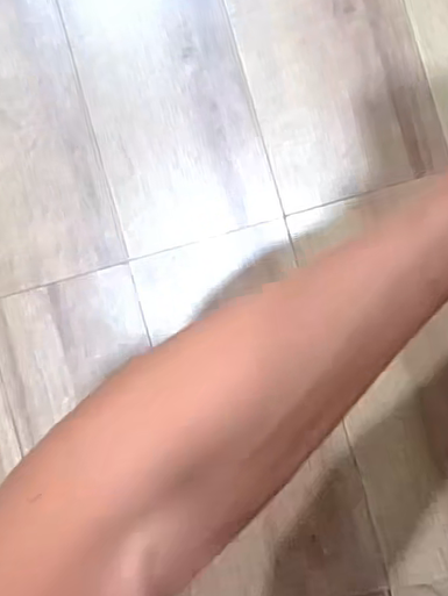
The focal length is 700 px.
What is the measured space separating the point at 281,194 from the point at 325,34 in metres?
0.129

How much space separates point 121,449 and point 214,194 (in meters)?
0.329

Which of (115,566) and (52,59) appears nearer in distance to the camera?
(115,566)

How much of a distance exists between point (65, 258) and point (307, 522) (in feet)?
0.941

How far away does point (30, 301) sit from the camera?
22.94 inches

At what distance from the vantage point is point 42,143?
565mm

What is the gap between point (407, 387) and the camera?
55.2 cm

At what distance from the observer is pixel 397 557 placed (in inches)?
22.60

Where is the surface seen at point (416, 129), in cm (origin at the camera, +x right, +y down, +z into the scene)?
(14.7, -13.1, 53.5)

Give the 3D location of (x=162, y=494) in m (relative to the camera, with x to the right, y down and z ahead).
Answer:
(-0.022, 0.069, 0.255)

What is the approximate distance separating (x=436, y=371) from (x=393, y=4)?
283 millimetres

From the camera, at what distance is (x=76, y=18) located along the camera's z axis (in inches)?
21.55

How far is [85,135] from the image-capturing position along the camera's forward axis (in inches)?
22.14

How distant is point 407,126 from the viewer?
0.536 metres

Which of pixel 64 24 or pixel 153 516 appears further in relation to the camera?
pixel 64 24

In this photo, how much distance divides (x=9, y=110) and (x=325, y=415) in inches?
15.74

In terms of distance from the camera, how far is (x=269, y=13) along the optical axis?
0.533 meters

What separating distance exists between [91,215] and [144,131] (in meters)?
0.082

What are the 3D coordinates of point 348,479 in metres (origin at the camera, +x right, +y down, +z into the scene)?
(0.096, 0.139, 0.567)

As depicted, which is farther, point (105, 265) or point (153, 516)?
point (105, 265)

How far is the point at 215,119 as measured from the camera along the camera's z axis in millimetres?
549
